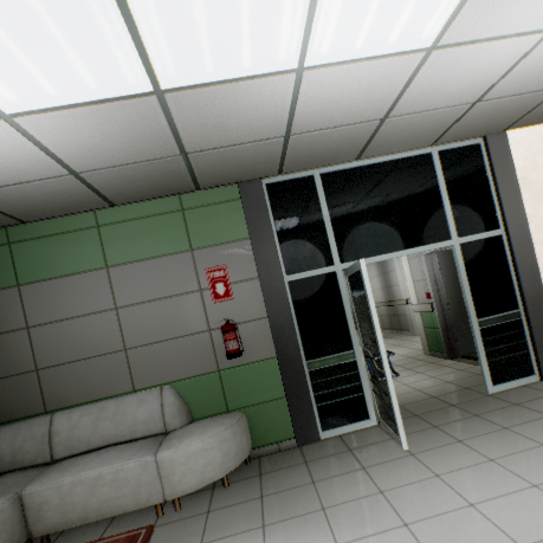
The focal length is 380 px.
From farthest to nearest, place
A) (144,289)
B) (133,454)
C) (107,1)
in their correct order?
(144,289), (133,454), (107,1)

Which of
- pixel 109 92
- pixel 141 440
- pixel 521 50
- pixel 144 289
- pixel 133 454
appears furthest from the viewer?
pixel 144 289

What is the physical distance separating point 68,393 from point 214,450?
195cm

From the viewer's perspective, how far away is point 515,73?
3.53 meters

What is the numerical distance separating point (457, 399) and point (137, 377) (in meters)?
4.04

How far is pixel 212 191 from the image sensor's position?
477 cm

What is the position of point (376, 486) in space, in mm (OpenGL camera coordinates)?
(903, -1845, -3052)

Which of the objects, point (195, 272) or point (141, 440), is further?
point (195, 272)

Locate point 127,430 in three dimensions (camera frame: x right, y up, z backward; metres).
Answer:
(-1.57, -1.74, -4.08)

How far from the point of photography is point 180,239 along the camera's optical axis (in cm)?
468

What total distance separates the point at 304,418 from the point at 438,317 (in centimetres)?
397

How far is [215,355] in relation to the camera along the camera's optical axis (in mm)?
4530

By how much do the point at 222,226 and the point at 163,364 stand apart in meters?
1.81

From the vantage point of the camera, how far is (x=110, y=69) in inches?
95.8

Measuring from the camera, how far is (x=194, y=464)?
3556mm

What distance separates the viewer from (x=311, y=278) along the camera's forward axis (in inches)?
187

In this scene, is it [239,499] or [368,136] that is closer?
[239,499]

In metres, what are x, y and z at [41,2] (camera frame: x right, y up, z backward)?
(-1.06, 1.23, -1.92)

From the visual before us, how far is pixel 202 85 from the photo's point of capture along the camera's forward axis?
9.15 feet

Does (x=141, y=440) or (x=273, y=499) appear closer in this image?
(x=273, y=499)

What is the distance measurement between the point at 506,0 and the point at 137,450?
15.4ft

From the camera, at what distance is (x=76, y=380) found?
174 inches

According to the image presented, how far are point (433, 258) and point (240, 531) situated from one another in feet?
19.6
